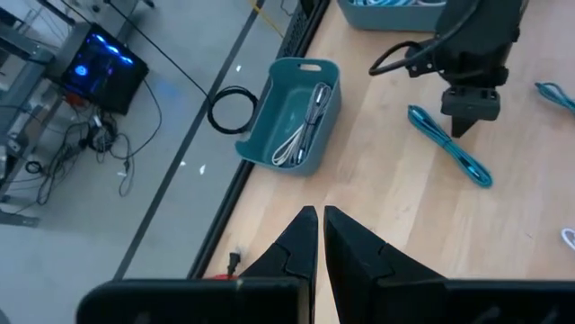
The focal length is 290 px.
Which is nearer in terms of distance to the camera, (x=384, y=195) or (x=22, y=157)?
(x=384, y=195)

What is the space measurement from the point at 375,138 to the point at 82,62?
224.0cm

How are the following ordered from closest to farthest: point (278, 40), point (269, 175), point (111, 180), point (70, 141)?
point (269, 175)
point (278, 40)
point (111, 180)
point (70, 141)

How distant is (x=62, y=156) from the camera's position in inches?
93.62

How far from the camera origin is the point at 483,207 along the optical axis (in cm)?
39.6

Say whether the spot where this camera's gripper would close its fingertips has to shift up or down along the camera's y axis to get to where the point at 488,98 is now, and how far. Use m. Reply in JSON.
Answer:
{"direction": "up", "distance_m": 0.090}

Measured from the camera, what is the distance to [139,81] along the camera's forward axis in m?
2.321

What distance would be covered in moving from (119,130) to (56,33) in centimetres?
132.3

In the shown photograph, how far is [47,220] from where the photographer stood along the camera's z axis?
85.64 inches

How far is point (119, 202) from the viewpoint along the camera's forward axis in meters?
1.932

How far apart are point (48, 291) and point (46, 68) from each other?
1491mm

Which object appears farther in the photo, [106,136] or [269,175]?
[106,136]

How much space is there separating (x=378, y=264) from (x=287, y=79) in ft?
1.748

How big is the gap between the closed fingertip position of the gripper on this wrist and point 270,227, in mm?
413

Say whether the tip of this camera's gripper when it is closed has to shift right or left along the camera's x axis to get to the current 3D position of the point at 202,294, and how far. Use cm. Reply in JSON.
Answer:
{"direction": "left", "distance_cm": 2.1}

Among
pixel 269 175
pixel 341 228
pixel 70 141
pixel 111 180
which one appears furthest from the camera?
pixel 70 141

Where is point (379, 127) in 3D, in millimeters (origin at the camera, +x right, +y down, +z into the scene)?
(154, -64, 498)

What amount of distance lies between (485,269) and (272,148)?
1.252 feet

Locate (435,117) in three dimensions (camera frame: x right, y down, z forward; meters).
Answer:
(0.235, -0.076, 0.467)

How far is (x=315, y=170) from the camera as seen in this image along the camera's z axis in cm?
51.0

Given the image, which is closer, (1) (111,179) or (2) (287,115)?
(2) (287,115)

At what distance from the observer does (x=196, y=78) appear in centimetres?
206.7

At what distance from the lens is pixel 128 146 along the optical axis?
82.70 inches

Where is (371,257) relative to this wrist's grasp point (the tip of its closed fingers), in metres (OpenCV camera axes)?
(0.009, 0.002, -0.043)

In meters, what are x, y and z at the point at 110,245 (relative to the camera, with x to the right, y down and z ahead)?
(-1.141, 0.509, 1.830)

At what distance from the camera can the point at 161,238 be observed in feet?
5.514

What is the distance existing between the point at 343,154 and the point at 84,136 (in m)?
2.523
